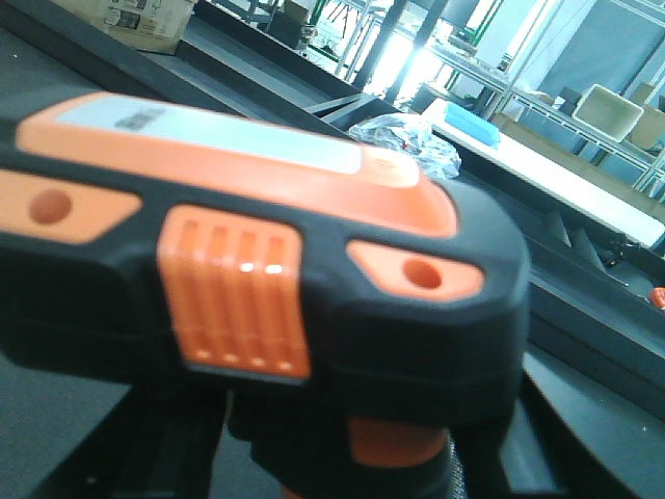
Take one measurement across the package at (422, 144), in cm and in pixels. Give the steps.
Physical size ≈ 28.8 cm
Edge pixels: (371, 118), (460, 164)
Apparent size = √((460 − 371)² + (164 − 118)²) = 100 px
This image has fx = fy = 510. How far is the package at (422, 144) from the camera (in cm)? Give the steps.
Depth = focal length × physical size ÷ apparent size = 510 × 28.8 ÷ 100 = 146.9 cm
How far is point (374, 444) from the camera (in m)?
0.097
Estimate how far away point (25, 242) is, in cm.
6.5
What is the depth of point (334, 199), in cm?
7.6
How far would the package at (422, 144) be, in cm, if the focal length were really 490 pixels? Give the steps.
Depth = focal length × physical size ÷ apparent size = 490 × 28.8 ÷ 100 = 141.1 cm
